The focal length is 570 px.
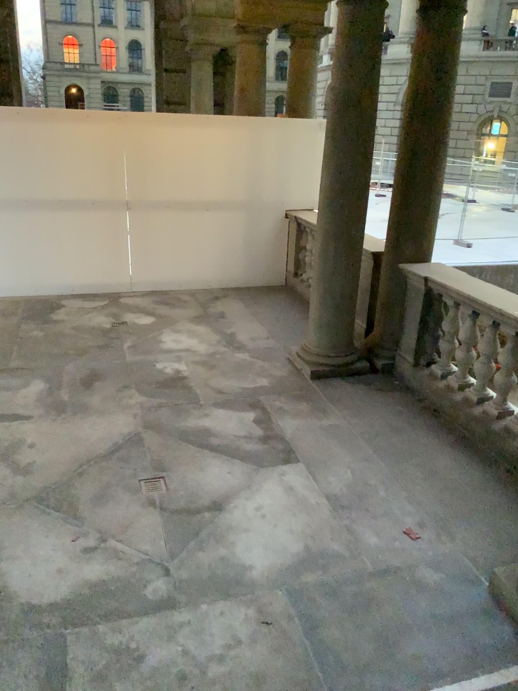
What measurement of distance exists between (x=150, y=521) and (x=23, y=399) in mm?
1826

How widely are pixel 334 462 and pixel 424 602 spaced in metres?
1.21

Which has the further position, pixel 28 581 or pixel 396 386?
pixel 396 386

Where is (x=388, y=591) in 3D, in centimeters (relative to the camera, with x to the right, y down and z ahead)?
(62, 118, 277)

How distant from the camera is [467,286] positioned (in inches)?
168

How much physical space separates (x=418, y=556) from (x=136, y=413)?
7.41 ft

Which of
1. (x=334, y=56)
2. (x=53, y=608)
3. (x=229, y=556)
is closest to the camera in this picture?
(x=53, y=608)

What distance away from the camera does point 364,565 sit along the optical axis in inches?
115

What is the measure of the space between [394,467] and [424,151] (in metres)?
2.61

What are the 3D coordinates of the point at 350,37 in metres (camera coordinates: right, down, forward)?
(0.67, -2.25, 4.16)

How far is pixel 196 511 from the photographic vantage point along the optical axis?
130 inches

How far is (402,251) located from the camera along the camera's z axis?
16.3 ft

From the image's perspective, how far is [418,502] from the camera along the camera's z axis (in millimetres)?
3420

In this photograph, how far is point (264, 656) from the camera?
2406 millimetres

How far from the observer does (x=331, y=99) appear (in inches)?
171

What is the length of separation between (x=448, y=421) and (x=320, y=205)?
1972 millimetres

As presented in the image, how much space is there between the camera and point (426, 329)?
4830 millimetres

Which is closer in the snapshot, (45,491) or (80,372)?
(45,491)

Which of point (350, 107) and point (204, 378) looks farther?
point (204, 378)

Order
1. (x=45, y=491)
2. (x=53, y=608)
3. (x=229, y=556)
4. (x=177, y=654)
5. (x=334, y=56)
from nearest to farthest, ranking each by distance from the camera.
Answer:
(x=177, y=654), (x=53, y=608), (x=229, y=556), (x=45, y=491), (x=334, y=56)

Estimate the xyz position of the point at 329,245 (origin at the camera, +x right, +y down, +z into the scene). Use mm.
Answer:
(578, -822, 4718)

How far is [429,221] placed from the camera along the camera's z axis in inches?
190

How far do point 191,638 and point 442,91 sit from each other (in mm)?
4155
